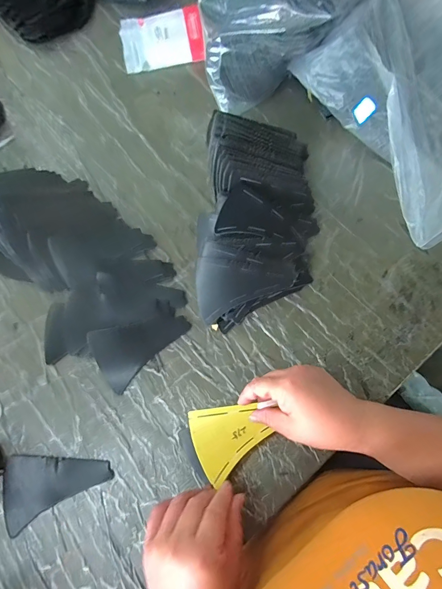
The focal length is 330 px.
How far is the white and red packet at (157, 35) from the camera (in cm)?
56.8
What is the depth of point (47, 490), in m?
0.382
